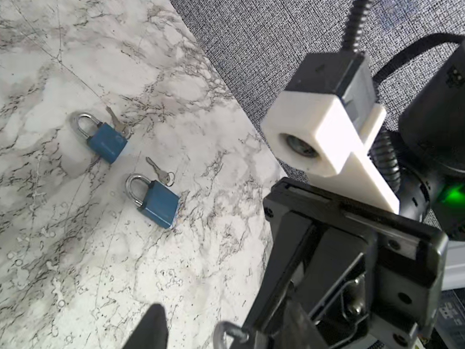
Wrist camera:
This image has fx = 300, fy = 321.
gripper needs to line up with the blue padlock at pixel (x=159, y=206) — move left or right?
left

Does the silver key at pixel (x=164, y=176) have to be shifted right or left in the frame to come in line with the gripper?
right

